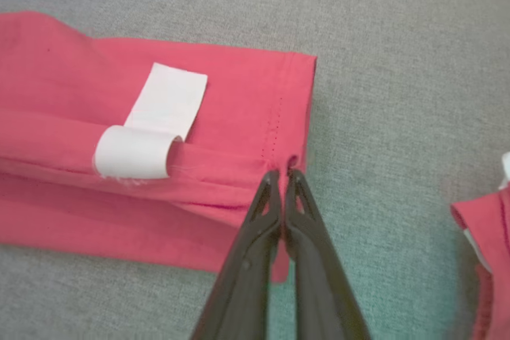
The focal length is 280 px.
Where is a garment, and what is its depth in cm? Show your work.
Pixel: (24, 87)
Endpoints: (85, 253), (113, 38)
Apparent size = sqrt((113 - 85)^2 + (253 - 38)^2) = 217 px
True size ≈ 11.1 cm
Depth = focal length * true size / apparent size = 280 * 11.1 / 217 = 14.3 cm
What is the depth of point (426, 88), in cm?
16.6
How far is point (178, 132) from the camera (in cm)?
12.5
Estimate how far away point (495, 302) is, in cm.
9.3
